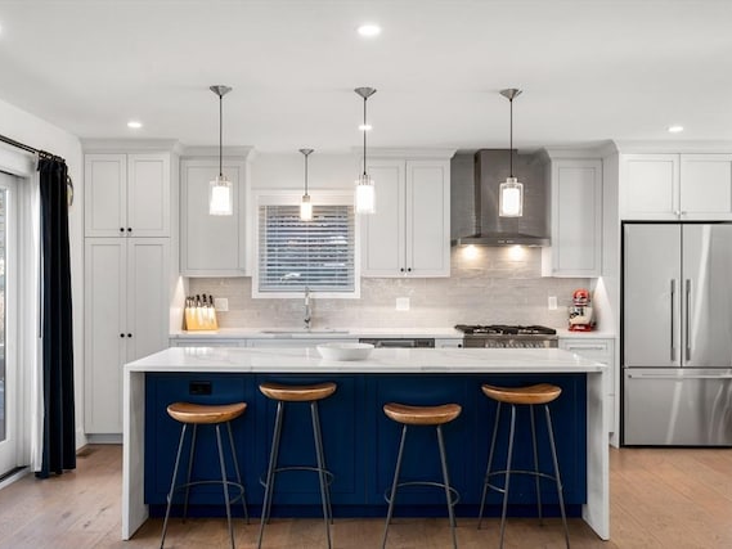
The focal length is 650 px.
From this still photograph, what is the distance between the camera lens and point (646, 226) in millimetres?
5308

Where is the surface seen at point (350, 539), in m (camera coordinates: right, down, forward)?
(-0.08, 1.38, 3.38)

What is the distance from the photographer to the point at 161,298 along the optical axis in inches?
207

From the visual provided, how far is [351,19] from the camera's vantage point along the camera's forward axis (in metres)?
2.81

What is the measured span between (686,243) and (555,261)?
1.04m

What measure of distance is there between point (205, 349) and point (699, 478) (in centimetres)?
346

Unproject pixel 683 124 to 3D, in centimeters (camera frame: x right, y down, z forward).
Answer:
(231, -109, 472)

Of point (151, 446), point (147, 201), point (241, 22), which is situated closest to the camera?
point (241, 22)

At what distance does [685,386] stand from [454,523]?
2893 millimetres

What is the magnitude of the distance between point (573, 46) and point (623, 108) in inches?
53.7

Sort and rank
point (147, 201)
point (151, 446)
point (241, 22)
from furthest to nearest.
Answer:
point (147, 201) → point (151, 446) → point (241, 22)

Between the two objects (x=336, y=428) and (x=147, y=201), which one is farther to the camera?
(x=147, y=201)

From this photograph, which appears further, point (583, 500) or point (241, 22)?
point (583, 500)

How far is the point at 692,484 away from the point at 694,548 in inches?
46.5

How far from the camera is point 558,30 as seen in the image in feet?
9.54

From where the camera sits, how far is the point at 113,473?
450cm

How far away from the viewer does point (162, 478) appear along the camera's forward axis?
355cm

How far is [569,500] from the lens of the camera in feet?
11.8

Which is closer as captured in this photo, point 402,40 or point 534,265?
point 402,40

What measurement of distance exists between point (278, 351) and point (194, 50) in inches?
69.9

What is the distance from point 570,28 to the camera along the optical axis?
289 centimetres

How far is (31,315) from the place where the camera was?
14.8 feet

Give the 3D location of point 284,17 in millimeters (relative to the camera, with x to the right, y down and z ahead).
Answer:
(-347, -1102, 2780)
